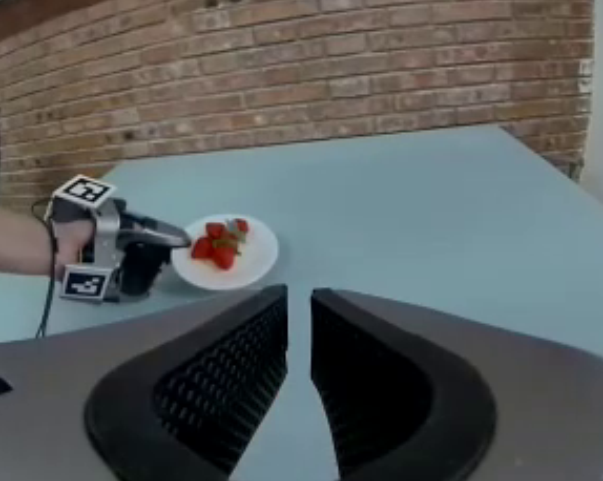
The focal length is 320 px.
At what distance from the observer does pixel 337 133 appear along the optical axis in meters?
0.855

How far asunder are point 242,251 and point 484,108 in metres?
0.763

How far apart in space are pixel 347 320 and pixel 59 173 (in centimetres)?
138.1

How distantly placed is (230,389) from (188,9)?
91.8cm

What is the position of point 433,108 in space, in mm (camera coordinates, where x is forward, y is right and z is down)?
(783, 372, -346)

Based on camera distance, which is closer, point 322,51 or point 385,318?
point 385,318

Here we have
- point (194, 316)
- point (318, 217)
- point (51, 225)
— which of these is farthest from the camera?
point (318, 217)

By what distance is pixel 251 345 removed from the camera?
102mm

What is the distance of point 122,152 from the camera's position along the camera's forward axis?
96.8 cm

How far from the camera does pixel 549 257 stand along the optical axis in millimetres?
398

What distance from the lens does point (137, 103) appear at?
0.857 meters

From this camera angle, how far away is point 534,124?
0.779 metres

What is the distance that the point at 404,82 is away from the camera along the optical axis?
74.9cm

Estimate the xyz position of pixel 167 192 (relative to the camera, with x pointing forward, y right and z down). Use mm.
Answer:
(742, -328, -104)

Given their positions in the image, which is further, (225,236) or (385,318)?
(225,236)

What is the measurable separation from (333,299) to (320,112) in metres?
0.803

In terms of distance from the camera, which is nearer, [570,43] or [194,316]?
[194,316]

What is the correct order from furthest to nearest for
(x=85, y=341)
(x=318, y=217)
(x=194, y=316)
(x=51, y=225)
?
1. (x=318, y=217)
2. (x=51, y=225)
3. (x=194, y=316)
4. (x=85, y=341)

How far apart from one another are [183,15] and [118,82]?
31.5 cm

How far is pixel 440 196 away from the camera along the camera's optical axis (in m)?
0.566

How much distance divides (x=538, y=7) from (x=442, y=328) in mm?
987

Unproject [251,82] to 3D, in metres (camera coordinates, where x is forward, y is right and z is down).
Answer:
(0.788, -0.143, -0.424)

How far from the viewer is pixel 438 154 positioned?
27.24 inches
